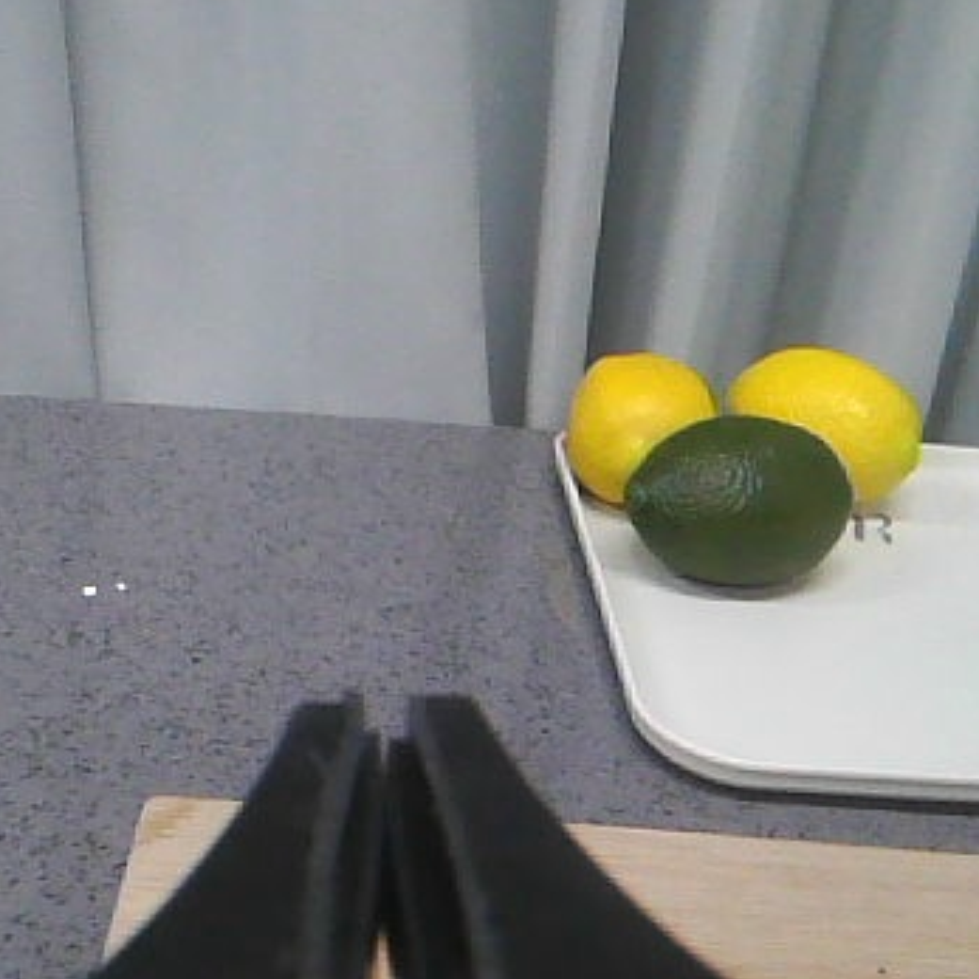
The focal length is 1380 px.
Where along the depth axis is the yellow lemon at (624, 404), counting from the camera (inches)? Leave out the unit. 22.6
